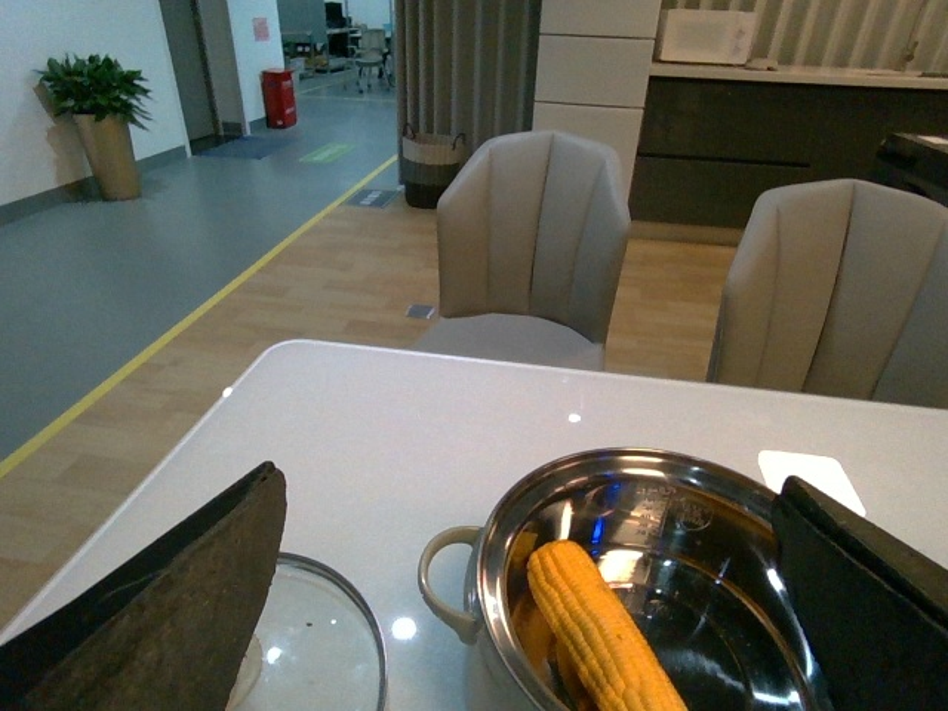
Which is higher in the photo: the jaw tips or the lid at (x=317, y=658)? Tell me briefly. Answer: In the photo, the jaw tips appear higher than the lid at (x=317, y=658).
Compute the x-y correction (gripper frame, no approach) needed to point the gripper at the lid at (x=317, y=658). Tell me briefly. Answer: You'd move 12.5 centimetres to the left and 34.4 centimetres down.
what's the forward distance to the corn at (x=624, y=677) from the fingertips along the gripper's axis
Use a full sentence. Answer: Along where the gripper points, the separation between its tips and the corn at (x=624, y=677) is 12.2 centimetres.
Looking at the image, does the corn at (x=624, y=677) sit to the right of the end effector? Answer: Yes
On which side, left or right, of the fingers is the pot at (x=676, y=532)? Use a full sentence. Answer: Relative to the gripper, the pot at (x=676, y=532) is on the right.
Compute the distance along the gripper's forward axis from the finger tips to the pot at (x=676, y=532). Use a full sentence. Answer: Measured along the approach axis, the fingertips are short of the pot at (x=676, y=532) by 23.7 centimetres.
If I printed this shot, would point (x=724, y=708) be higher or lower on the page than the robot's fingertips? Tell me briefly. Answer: In the shot, point (x=724, y=708) appears lower than the robot's fingertips.
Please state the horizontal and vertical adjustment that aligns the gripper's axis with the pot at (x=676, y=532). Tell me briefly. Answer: It's 14.2 centimetres to the right and 25.6 centimetres down.
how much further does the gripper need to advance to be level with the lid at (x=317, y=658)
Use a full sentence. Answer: The approach depth from the fingertips to the lid at (x=317, y=658) is about 19.6 centimetres.
